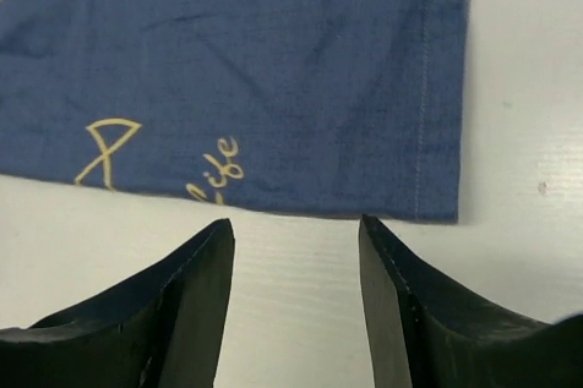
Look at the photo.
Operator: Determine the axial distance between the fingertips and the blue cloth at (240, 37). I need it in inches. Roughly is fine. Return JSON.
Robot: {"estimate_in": 7}
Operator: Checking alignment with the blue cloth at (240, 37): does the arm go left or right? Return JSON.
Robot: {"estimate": "left"}
